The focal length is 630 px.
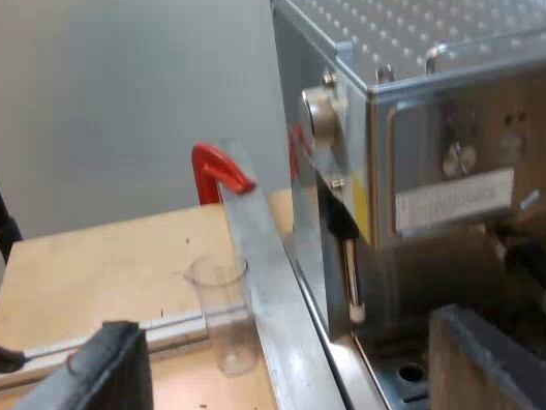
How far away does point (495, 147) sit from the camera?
13.50 inches

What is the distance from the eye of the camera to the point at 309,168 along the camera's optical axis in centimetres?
49.2

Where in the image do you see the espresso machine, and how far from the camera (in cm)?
(433, 163), 33.8 cm

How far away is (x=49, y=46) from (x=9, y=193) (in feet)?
0.993

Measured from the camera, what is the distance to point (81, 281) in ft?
2.479

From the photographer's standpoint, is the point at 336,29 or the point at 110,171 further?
the point at 110,171

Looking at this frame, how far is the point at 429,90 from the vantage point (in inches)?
12.42

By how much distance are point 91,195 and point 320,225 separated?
0.882 metres

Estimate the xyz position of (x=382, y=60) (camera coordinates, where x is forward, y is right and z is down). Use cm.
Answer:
(34.4, 5.9, -7.9)

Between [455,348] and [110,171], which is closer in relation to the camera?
[455,348]

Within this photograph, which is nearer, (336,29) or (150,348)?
(336,29)

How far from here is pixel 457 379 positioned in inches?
4.14

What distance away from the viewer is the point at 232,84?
48.70 inches

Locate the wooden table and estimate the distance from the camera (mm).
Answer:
(92,266), 779 mm

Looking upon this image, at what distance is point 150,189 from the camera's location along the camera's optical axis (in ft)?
4.257

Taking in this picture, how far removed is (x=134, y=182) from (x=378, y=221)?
39.04 inches

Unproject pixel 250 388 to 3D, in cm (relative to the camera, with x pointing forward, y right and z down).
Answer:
(58.0, -2.1, 17.1)

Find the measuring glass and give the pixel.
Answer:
(224, 313)

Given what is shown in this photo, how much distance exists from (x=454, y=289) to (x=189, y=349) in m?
0.264

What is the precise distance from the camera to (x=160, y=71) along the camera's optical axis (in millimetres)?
1196
